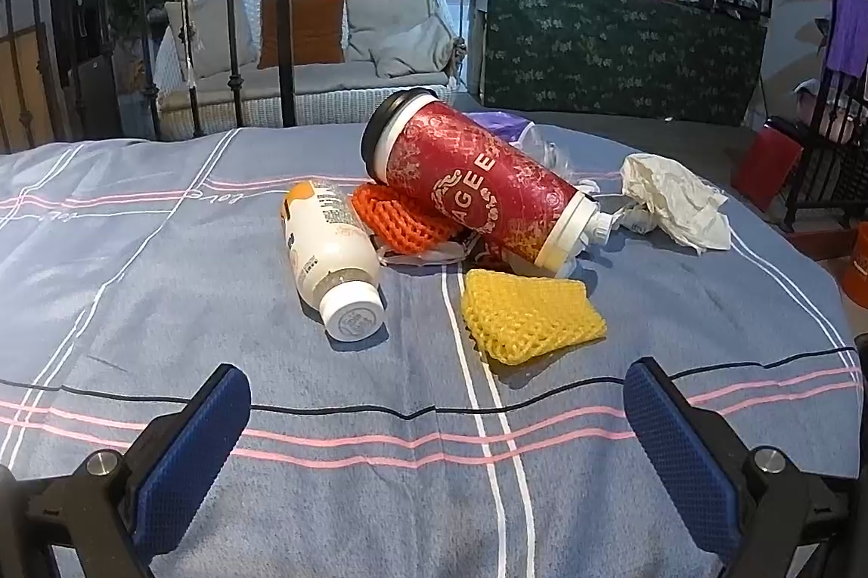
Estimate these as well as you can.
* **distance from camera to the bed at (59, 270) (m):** 0.339
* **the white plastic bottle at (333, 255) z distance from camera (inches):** 12.2
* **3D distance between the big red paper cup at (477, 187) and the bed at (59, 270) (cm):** 40.5
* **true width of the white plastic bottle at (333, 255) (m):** 0.061
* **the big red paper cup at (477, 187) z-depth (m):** 0.346
